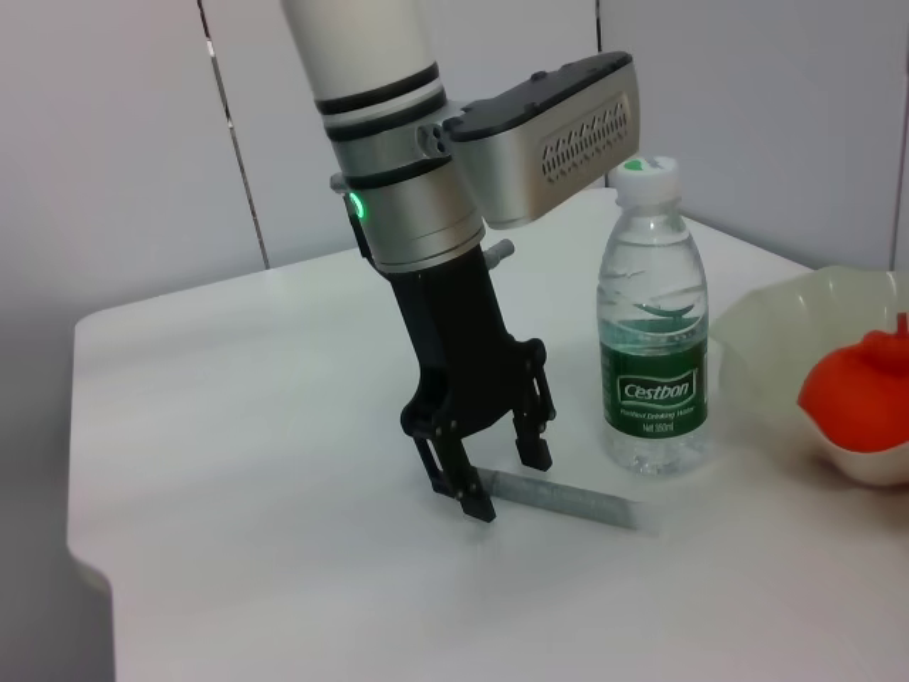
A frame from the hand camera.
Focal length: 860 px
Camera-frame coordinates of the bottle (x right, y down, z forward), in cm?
(9.8, -2.7, 45.3)
